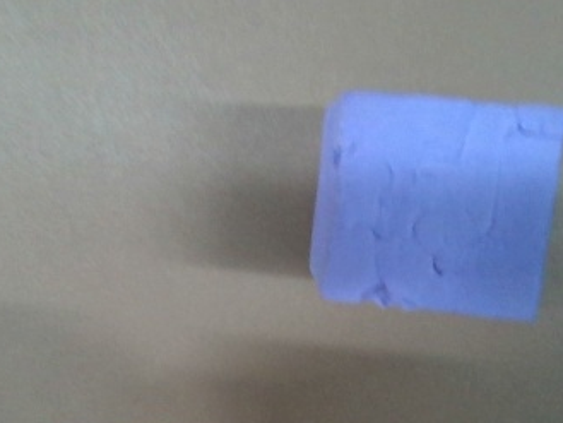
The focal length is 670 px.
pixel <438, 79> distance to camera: 244 mm
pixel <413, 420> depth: 252 mm
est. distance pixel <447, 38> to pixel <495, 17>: 17 mm
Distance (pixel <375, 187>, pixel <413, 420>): 110 mm
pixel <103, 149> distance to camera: 244 mm
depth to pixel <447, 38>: 243 mm
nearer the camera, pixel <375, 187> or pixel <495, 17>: pixel <375, 187>
